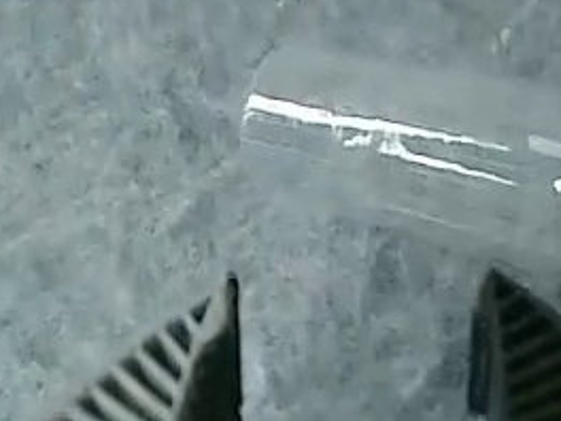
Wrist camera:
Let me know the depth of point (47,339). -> Approximately 25 centimetres.
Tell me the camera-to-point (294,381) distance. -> Approximately 23 centimetres.
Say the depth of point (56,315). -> Approximately 25 centimetres.
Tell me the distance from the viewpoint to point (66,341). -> Approximately 25 centimetres.
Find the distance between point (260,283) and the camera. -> Approximately 24 centimetres.
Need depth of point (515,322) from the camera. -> Approximately 12 centimetres.
